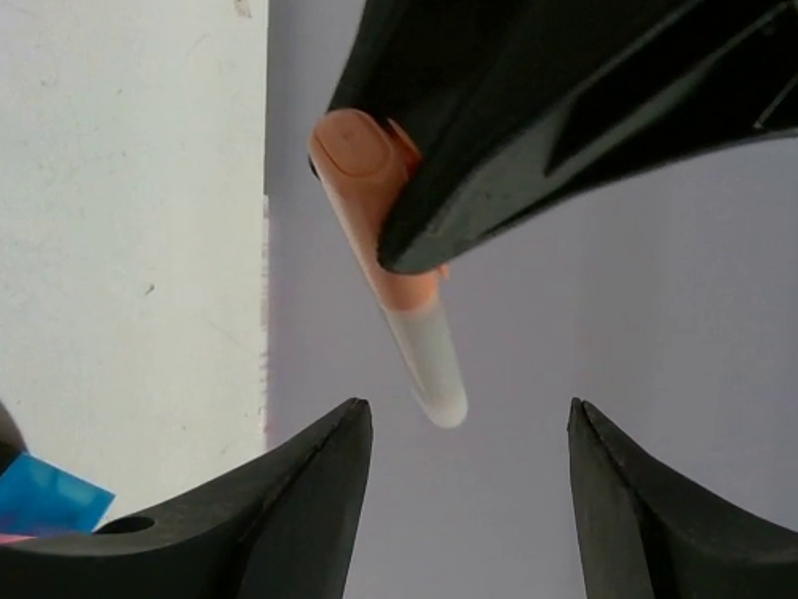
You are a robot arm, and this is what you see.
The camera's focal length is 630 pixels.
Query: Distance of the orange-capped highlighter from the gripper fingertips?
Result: 0.064 m.
